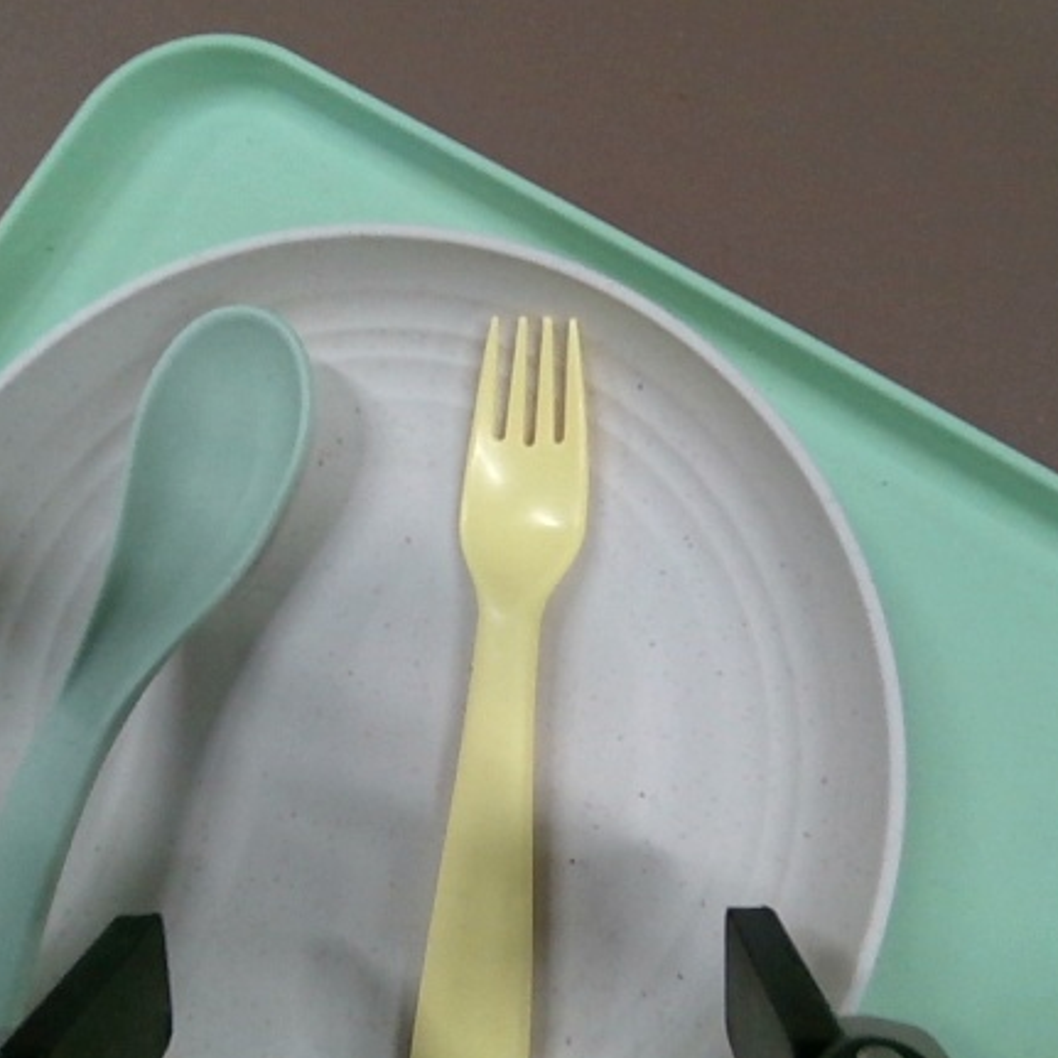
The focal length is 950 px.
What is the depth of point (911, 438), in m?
0.188
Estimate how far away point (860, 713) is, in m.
0.165
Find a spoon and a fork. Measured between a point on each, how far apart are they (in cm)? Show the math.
Spoon: at (224, 411), depth ~ 18.5 cm
Fork: at (524, 484), depth ~ 18.6 cm
Gap across the image ~ 6.0 cm
Depth gap = 18.6 - 18.5 = 0.1 cm
Straight-line distance = sqrt(gap across the image**2 + depth gap**2) = sqrt(6.0**2 + 0.1**2) = 6.0 cm
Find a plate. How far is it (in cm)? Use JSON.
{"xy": [720, 730], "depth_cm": 18.1}
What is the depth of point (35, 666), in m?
0.194
